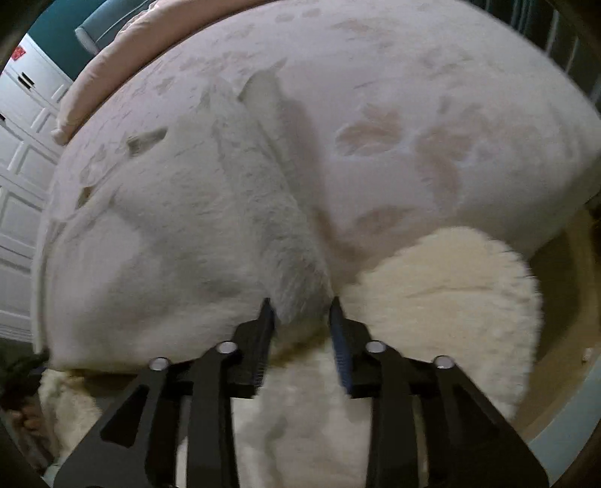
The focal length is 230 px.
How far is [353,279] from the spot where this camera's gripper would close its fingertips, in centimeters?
4.0

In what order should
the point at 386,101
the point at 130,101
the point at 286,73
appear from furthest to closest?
1. the point at 130,101
2. the point at 286,73
3. the point at 386,101

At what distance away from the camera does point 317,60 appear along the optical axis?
22.4 centimetres

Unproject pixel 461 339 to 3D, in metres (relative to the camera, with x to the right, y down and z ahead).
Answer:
(0.104, 0.060, 0.112)

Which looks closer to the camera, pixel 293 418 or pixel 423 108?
pixel 293 418

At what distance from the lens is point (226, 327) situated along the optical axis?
136mm

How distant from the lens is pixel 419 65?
7.42 inches

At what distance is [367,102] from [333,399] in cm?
24.9

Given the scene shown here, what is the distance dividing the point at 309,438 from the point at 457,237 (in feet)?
0.576

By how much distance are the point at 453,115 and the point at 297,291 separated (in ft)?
0.704

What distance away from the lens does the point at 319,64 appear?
22.0cm

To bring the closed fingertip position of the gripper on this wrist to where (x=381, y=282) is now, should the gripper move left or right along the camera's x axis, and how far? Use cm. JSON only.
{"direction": "right", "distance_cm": 5.1}

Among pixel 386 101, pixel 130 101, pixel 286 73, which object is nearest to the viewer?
pixel 386 101

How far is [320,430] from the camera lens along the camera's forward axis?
119 millimetres

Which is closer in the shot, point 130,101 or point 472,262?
point 472,262

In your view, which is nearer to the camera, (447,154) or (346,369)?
(346,369)

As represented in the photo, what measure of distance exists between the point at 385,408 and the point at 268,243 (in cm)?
10.0

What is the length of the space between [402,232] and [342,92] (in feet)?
0.514

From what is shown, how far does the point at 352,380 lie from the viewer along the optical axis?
67 mm

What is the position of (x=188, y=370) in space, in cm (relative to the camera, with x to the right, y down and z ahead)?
(-4.1, 4.6, 6.8)

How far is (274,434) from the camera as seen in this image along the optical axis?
122mm

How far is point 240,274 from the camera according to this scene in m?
0.143

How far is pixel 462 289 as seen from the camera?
0.125 m

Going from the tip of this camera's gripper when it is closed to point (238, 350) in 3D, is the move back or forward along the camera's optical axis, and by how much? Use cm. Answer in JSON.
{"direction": "back", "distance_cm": 5.3}

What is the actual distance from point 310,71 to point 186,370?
299 millimetres

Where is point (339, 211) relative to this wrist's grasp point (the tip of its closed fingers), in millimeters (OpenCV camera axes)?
(26, -60, 30)

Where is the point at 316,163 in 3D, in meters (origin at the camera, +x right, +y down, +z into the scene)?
(0.013, -0.065, 0.175)
